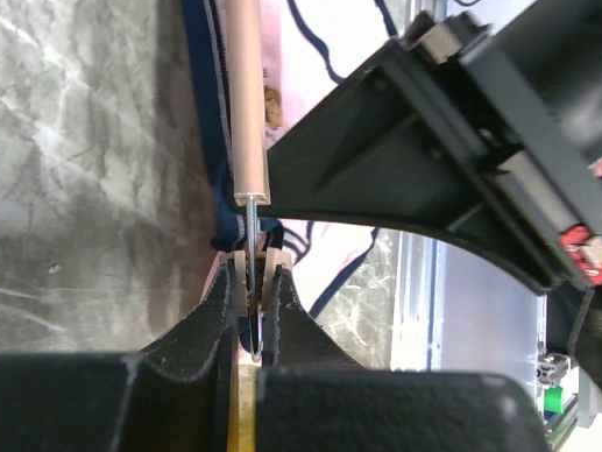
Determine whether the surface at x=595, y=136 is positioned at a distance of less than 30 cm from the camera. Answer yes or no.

Yes

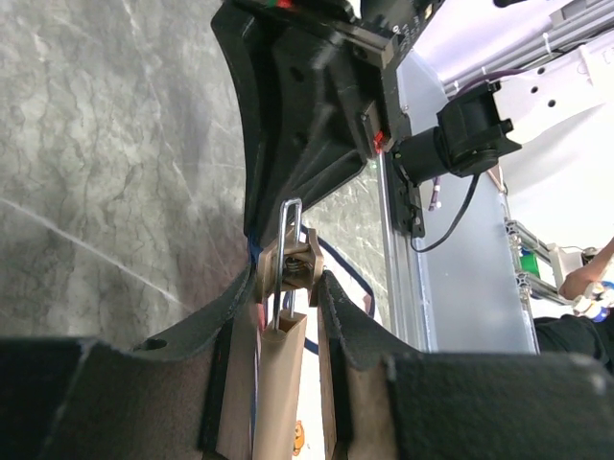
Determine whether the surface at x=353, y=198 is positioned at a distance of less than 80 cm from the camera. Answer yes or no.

Yes

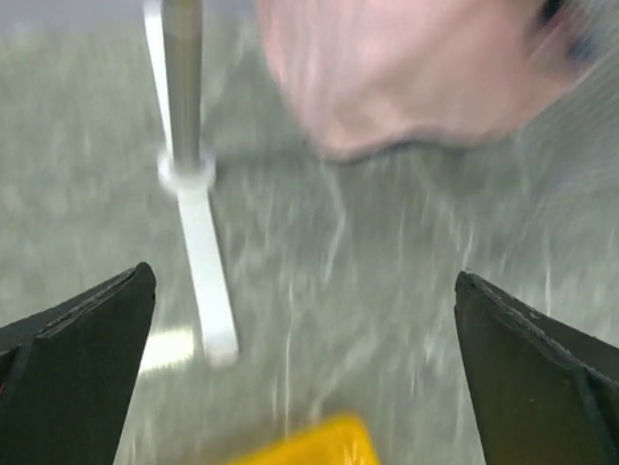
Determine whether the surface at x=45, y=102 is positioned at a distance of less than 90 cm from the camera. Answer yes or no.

Yes

